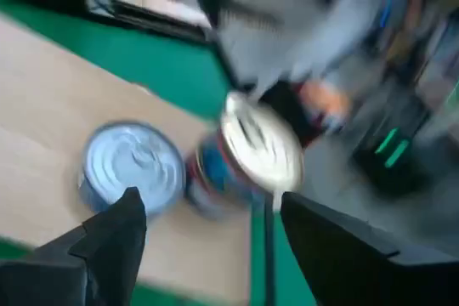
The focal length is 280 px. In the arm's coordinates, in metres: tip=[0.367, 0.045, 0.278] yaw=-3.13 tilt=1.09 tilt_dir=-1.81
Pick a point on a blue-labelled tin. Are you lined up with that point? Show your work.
Blue-labelled tin: at (132, 156)
Spot straight below the gripper: (128, 280)
Gap right in the picture ≈ -0.018 m
Gap up in the picture ≈ 0.085 m
Picture right, in the arm's axes = (cos(yaw), sin(yaw)) = (cos(-3.13), sin(-3.13)) = (-1.000, -0.012)
Picture up, in the arm's axes = (-sin(yaw), cos(yaw)) = (0.012, -1.000)
Move = gap right * picture right + gap up * picture up = -0.018 * (-1.000, -0.012) + 0.085 * (0.012, -1.000) = (0.019, -0.085) m
Target = tip + move = (0.367, 0.045) + (0.019, -0.085) = (0.386, -0.040) m
Distance to move = sqrt(0.019^2 + (-0.085)^2) = 0.087 m
Lined up (within 0.02 m)? 0.087 >= 0.02, so no
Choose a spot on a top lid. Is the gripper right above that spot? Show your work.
Top lid: at (260, 138)
Spot straight below the gripper: (128, 280)
Gap right in the picture ≈ 0.077 m
Gap up in the picture ≈ 0.104 m
Picture right, in the arm's axes = (cos(yaw), sin(yaw)) = (cos(-3.13), sin(-3.13)) = (-1.000, -0.012)
Picture up, in the arm's axes = (-sin(yaw), cos(yaw)) = (0.012, -1.000)
Move = gap right * picture right + gap up * picture up = 0.077 * (-1.000, -0.012) + 0.104 * (0.012, -1.000) = (-0.076, -0.105) m
Target = tip + move = (0.367, 0.045) + (-0.076, -0.105) = (0.291, -0.060) m
Distance to move = sqrt((-0.076)^2 + (-0.105)^2) = 0.130 m
Lined up (within 0.02 m)? 0.130 >= 0.02, so no
